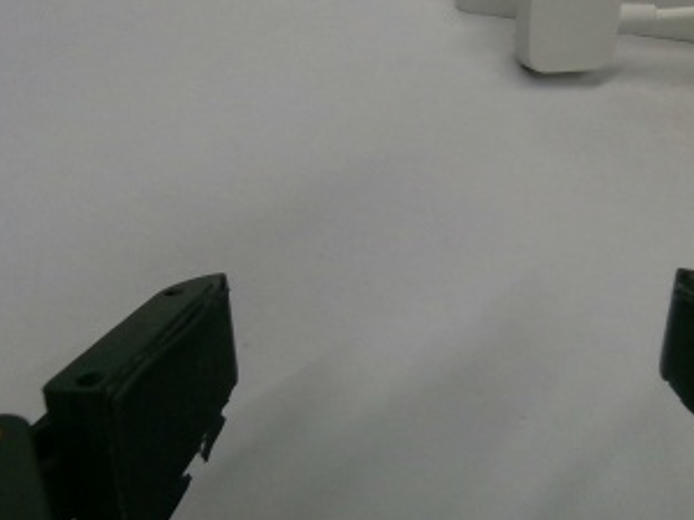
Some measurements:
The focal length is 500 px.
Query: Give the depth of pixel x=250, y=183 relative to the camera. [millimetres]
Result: 167 millimetres
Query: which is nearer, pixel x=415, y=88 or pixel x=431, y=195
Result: pixel x=431, y=195
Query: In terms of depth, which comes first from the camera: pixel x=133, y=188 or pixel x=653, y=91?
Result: pixel x=133, y=188
